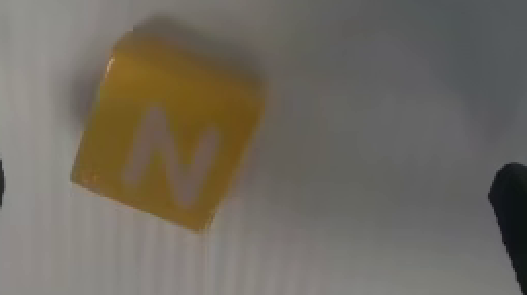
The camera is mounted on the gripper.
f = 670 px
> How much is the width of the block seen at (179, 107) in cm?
2.9 cm.
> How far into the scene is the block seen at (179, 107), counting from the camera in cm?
12.0 cm.
